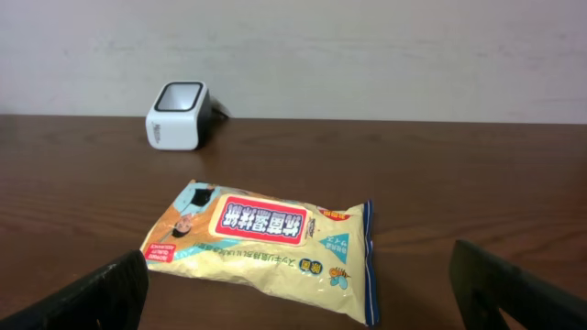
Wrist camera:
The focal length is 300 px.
If the hand keeps moving straight where it points, how far until the fingertips are level with the yellow packet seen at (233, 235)?

Approx. 14.8 cm

Test item: indicate whether the yellow packet is located left or right of the gripper.

Left

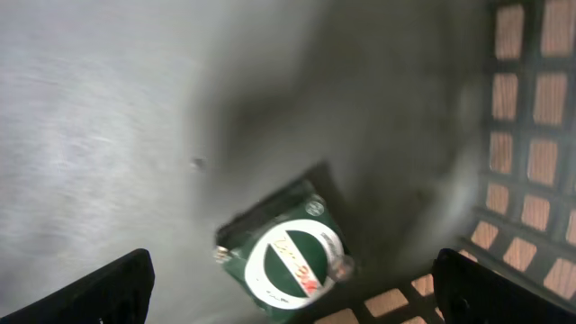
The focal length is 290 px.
If the hand keeps moving straight where it points, how far until the fingertips are level with the green wipes pack?

Approx. 4.9 cm

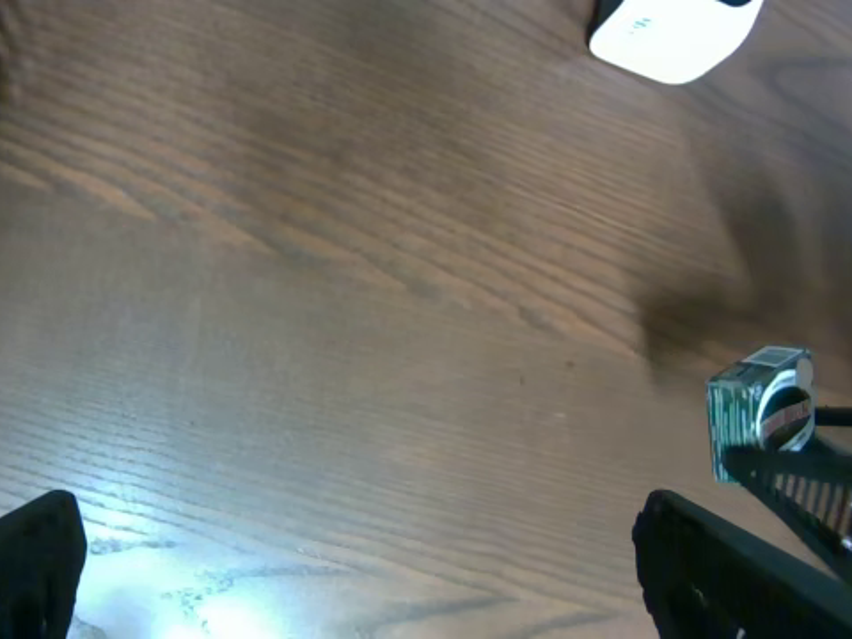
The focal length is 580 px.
If the hand keeps moving straight where it points, how far until the fingertips are level with the green packet?

Approx. 18.1 cm

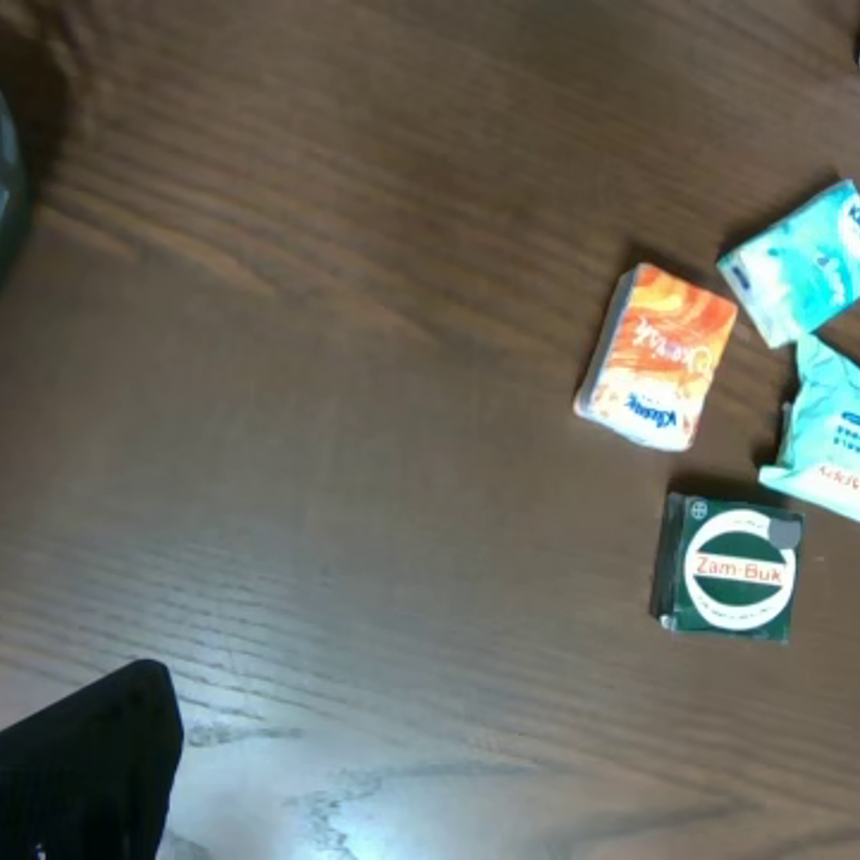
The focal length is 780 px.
If the hand keeps moving straight where it points, how far until the fingertips are level with the orange packet?

Approx. 26.6 cm

